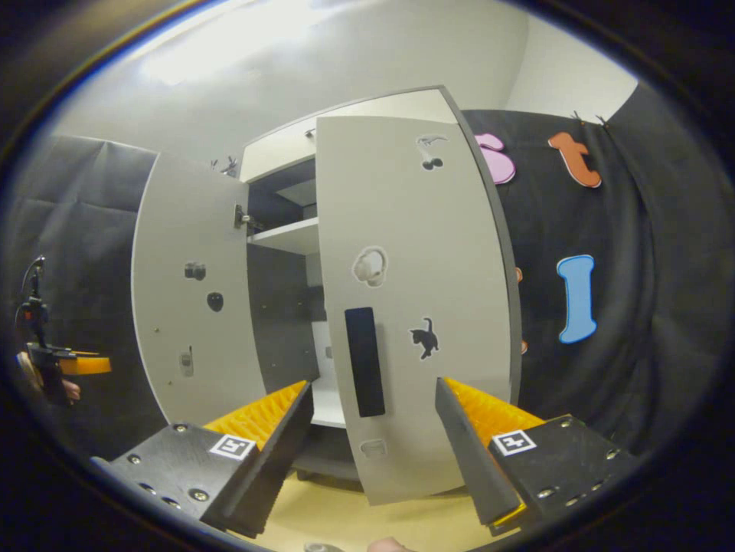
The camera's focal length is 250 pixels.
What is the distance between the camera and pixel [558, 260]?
0.579 metres
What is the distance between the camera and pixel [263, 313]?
0.510 metres
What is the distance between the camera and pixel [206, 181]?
0.364 metres
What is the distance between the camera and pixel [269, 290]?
0.545 metres
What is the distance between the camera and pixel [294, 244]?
0.592 metres
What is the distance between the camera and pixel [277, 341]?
0.541 metres
